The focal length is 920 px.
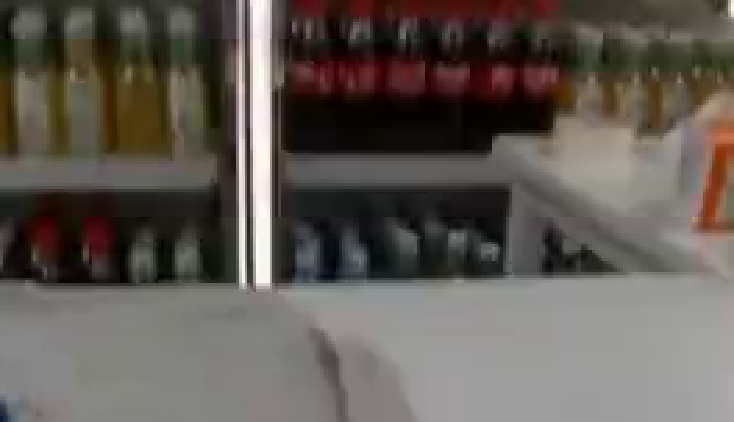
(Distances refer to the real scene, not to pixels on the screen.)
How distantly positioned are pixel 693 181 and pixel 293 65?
662mm

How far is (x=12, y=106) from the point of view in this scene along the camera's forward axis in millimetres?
1329

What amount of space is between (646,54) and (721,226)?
664 millimetres

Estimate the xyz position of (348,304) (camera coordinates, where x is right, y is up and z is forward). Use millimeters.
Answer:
(-13, -65, 633)

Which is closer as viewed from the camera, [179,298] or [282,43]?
[179,298]

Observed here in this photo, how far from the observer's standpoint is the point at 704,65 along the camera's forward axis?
1498 millimetres

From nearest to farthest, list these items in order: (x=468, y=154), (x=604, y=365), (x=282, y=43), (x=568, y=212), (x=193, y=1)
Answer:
(x=604, y=365)
(x=568, y=212)
(x=282, y=43)
(x=468, y=154)
(x=193, y=1)

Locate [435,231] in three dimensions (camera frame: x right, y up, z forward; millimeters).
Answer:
(109, -37, 1505)

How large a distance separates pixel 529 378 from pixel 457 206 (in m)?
1.105

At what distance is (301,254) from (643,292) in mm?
819

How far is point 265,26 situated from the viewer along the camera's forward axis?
124.1cm

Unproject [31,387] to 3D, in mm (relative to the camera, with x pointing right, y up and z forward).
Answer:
(-180, -94, 481)

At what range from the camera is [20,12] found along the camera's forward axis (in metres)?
1.400

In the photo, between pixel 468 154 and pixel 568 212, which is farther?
pixel 468 154

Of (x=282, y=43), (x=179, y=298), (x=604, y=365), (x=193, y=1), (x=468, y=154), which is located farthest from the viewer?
(x=193, y=1)

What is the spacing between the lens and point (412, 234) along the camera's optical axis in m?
1.486

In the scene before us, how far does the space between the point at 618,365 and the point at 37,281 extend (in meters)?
1.043

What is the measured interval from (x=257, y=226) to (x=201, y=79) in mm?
230

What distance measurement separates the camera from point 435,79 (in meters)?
1.425

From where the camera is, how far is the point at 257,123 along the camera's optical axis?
128.6 centimetres

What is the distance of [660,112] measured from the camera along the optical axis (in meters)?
1.496

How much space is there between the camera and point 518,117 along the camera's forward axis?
147.1 centimetres

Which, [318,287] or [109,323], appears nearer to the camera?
[109,323]
